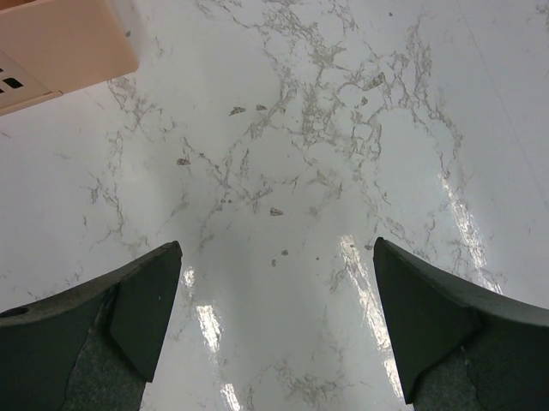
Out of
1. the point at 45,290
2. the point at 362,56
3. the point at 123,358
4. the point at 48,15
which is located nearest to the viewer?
the point at 123,358

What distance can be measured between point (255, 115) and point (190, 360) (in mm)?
203

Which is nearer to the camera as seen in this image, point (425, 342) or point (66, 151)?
point (425, 342)

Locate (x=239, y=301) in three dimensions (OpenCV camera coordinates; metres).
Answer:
(-0.031, 0.075, 0.263)

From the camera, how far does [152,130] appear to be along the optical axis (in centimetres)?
27.3

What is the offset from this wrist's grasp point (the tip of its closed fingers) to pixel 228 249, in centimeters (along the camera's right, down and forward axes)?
(-3.9, 1.6, 11.8)

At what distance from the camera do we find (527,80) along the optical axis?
1.049ft

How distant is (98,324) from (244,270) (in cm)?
18.7

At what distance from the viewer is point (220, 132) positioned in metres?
0.279

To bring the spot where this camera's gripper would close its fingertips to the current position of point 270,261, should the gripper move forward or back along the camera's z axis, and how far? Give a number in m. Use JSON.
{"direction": "forward", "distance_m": 0.121}

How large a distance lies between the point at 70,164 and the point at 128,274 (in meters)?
0.206

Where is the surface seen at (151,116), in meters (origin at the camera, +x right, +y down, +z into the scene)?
(-0.105, -0.075, 0.274)

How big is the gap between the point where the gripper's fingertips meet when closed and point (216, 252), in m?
0.128

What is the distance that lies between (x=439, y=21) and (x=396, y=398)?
34.0cm

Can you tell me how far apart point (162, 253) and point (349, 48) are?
0.262 m

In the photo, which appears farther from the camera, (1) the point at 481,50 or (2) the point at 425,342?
(1) the point at 481,50

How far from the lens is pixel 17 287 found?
0.246 meters

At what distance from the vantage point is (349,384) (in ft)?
0.869

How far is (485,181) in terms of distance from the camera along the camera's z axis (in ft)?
0.986

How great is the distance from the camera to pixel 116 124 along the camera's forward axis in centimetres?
27.0

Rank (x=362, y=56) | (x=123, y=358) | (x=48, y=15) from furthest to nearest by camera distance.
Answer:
1. (x=362, y=56)
2. (x=48, y=15)
3. (x=123, y=358)

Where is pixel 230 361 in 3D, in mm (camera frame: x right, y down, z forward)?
(-38, 119, 257)

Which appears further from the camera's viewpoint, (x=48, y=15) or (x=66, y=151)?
(x=66, y=151)

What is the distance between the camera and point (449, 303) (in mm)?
82

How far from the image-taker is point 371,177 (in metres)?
0.289

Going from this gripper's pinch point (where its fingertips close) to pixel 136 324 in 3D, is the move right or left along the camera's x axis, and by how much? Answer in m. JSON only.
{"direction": "left", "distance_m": 0.042}

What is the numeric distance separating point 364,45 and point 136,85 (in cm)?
20.3
